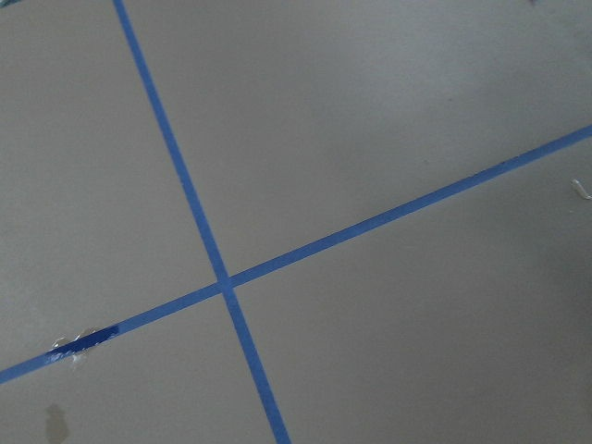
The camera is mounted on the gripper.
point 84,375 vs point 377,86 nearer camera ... point 84,375
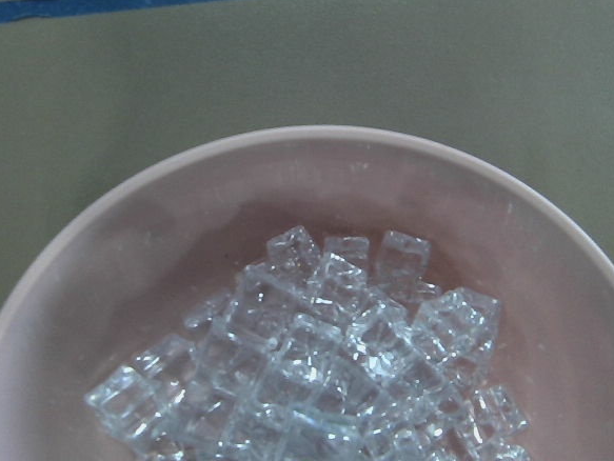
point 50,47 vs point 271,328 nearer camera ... point 271,328
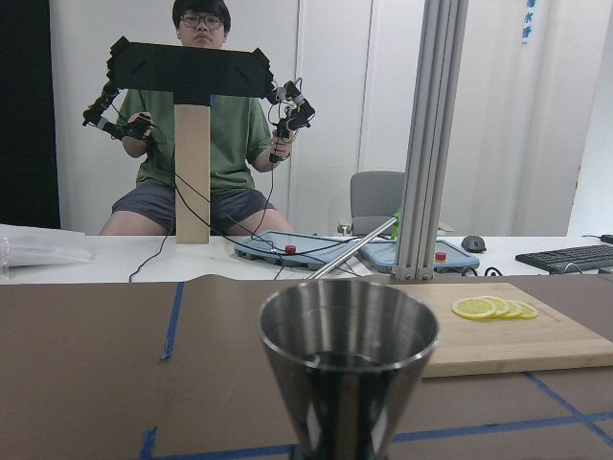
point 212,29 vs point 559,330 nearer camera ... point 559,330
